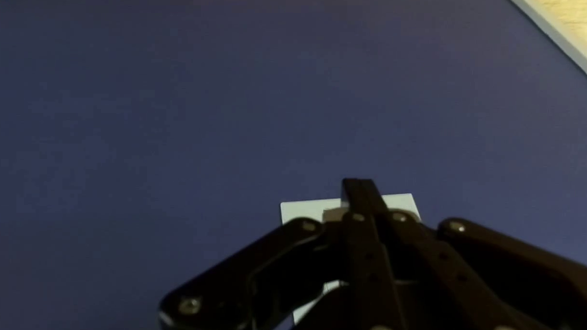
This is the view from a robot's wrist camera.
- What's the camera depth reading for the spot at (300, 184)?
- Somewhere near 33.4 centimetres.
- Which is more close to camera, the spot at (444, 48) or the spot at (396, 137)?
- the spot at (396, 137)
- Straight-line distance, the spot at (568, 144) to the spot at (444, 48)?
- The distance is about 18.8 centimetres.
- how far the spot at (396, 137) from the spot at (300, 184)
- I get 12.2 centimetres.
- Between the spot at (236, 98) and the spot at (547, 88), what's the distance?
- It's about 39.6 centimetres.
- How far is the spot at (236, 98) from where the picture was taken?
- Its depth is about 39.1 centimetres.
